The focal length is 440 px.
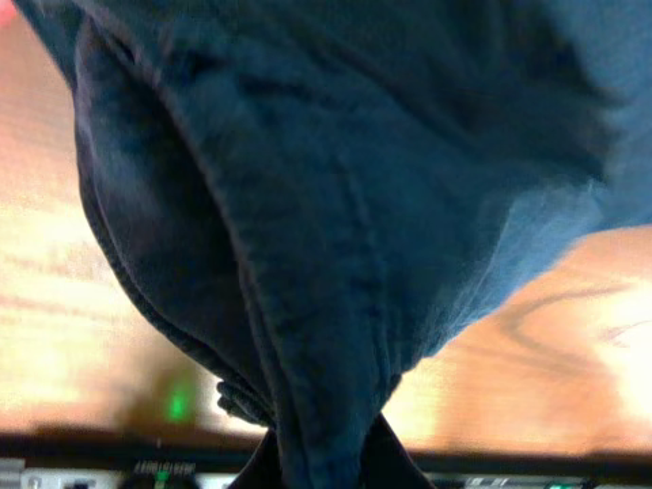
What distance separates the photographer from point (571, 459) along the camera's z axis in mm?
444

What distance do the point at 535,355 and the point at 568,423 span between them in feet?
0.360

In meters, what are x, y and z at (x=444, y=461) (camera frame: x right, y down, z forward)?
(0.112, 0.205, 0.414)

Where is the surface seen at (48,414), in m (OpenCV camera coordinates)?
(-0.212, 0.130, 0.334)

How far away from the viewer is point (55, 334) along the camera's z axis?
29.7 centimetres

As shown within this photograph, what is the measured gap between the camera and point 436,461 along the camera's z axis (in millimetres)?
412

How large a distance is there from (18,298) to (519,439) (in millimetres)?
432

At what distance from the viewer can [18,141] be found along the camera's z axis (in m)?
0.231

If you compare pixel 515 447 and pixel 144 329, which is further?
pixel 515 447

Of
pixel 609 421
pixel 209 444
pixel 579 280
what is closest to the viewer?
pixel 579 280

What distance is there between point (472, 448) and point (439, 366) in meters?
0.125

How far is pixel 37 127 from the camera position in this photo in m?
0.229

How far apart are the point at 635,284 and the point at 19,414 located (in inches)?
18.79

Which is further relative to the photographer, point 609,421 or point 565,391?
point 609,421

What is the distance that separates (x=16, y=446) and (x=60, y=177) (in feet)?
0.763

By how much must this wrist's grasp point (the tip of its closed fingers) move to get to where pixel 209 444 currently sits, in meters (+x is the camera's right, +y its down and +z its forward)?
(-0.098, 0.135, 0.276)

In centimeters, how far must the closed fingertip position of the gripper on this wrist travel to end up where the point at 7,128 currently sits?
23.1

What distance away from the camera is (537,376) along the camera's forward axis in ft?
1.225

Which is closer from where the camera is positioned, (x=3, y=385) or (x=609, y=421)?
(x=3, y=385)

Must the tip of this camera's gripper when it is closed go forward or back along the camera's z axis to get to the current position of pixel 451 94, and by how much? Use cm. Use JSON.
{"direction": "forward", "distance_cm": 14.7}

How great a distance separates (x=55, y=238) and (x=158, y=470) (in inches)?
7.86

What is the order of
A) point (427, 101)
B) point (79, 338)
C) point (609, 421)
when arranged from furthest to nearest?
point (609, 421) > point (79, 338) > point (427, 101)

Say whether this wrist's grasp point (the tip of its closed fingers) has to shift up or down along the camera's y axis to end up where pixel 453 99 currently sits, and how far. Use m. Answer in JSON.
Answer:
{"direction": "up", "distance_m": 0.114}

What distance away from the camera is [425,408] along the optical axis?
0.377m

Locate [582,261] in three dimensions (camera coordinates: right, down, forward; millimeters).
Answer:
(184, 12, 315)

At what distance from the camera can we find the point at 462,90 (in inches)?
9.58

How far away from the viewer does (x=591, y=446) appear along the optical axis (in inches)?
17.13
